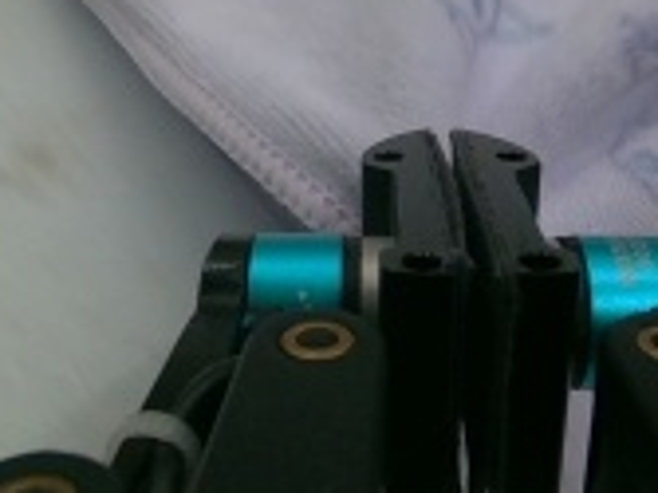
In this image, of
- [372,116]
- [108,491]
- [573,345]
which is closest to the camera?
[108,491]

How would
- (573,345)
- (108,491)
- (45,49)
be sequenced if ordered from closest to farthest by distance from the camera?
(108,491) → (573,345) → (45,49)

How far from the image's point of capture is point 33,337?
0.459ft

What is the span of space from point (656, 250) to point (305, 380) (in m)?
0.04

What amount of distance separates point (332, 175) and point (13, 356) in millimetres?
58

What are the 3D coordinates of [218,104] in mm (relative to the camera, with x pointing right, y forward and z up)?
(-18, 141, 24)

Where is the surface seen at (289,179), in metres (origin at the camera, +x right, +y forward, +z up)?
(-0.006, 0.130, 0.010)

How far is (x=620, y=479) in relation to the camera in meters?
0.07

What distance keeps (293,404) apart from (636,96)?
115 millimetres

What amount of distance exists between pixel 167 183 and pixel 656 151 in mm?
86

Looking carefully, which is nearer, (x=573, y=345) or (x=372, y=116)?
(x=573, y=345)

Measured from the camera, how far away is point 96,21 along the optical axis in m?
0.17

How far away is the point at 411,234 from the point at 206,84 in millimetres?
67

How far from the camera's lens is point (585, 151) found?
0.15m

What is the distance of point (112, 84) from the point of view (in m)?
0.16

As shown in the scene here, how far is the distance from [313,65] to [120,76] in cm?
4.1

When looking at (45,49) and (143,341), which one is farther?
(45,49)

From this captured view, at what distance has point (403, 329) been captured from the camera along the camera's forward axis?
82 mm

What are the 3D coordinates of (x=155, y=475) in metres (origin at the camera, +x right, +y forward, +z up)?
(-0.013, 0.064, -0.016)

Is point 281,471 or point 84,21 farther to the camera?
point 84,21

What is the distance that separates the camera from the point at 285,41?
0.15 metres

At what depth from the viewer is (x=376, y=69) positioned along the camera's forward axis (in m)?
0.14

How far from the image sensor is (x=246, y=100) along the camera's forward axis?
0.14 m
